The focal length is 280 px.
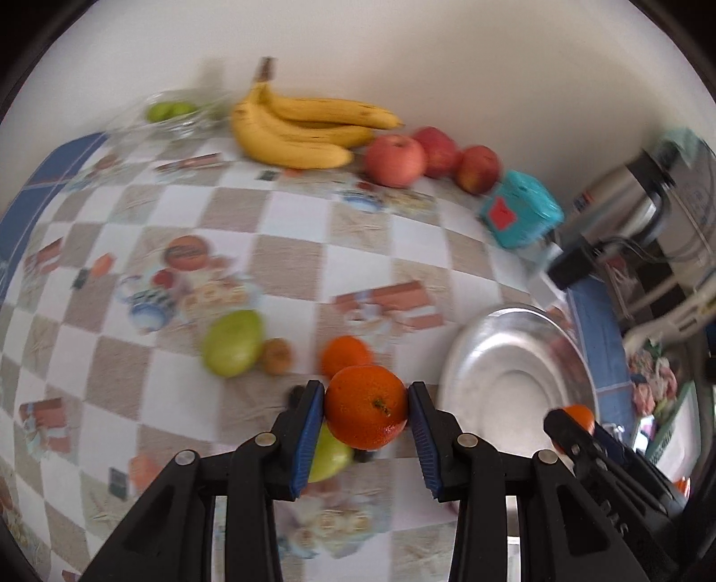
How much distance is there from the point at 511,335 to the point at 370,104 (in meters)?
0.332

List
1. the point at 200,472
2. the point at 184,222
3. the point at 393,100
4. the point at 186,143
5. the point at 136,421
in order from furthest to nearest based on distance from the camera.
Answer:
the point at 393,100 → the point at 186,143 → the point at 184,222 → the point at 136,421 → the point at 200,472

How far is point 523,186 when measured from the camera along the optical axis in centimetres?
26.9

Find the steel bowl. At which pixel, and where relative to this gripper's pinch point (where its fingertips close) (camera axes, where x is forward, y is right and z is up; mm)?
(515, 358), offset (127, 162, -11)

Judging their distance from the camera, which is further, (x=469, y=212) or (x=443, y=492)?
(x=469, y=212)

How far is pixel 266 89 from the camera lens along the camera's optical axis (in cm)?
24.8

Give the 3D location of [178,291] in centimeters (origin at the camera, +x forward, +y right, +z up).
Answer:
(19.8, -15.8, 2.1)

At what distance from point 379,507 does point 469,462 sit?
0.464 ft

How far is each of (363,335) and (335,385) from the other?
4.39 inches

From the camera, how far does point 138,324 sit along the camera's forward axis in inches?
6.92

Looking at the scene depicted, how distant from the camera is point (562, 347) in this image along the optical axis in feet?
0.844

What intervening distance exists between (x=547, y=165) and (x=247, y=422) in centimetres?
60.7

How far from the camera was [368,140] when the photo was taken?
0.316 m

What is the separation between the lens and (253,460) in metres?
0.066

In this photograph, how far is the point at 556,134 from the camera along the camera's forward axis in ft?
1.048

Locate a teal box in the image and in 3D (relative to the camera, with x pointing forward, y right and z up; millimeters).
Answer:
[522, 213], at (282, 196, 126)

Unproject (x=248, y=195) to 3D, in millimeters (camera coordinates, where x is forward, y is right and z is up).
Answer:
(255, -122, 128)

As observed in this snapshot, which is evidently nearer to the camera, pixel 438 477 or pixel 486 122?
pixel 438 477

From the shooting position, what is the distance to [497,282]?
0.298 meters
